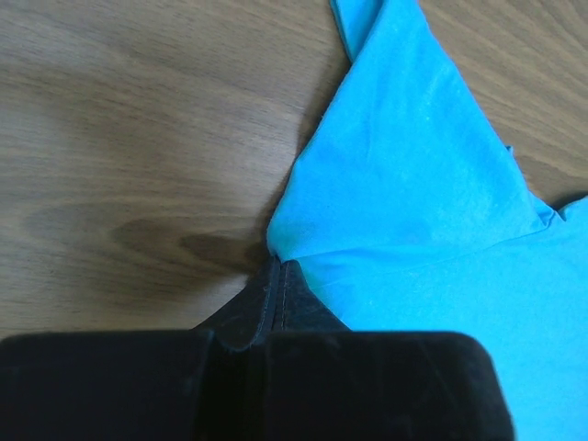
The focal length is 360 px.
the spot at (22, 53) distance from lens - 10.4 cm
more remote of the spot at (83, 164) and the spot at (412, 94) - the spot at (412, 94)
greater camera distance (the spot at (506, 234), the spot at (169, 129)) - the spot at (506, 234)
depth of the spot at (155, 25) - 11.5 cm
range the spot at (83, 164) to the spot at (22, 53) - 3.4 cm
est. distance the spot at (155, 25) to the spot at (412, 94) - 10.8 cm
